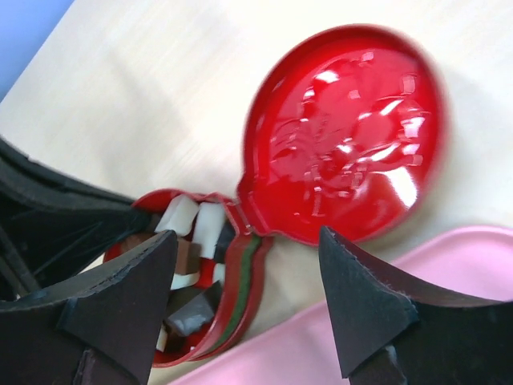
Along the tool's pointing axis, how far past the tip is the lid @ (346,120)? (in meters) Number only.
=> 0.05
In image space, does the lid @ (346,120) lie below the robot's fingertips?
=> no
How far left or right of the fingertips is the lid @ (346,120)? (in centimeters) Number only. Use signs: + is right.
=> 5
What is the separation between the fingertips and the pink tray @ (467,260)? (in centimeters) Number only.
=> 11
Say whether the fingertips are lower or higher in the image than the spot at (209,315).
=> higher
